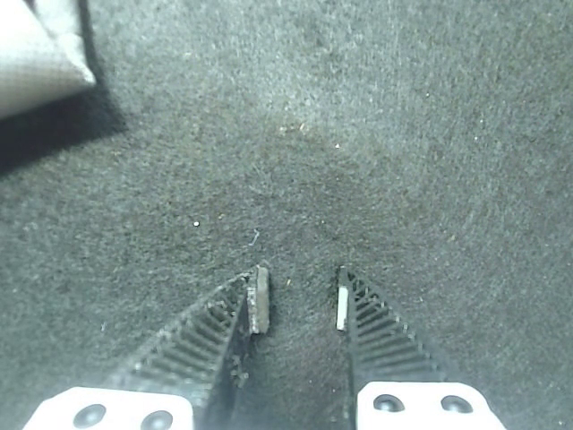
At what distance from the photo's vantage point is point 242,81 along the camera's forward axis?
12.5cm

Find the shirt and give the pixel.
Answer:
[36, 63]

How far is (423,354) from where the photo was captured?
0.08 metres

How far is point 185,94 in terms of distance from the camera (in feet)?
0.41

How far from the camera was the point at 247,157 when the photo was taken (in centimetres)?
12.8

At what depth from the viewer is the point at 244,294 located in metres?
0.11

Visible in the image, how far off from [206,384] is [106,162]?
78 millimetres

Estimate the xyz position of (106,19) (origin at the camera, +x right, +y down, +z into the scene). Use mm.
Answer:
(-50, -55, 118)

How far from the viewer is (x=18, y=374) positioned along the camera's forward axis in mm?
123

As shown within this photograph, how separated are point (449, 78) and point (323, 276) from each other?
75 mm

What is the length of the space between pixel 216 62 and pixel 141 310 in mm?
79

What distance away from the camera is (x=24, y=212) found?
12.3 centimetres

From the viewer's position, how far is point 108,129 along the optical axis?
12.3 cm

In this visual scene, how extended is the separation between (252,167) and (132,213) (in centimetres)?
4.0

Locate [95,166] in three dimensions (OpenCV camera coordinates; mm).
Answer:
(-57, -13, 124)
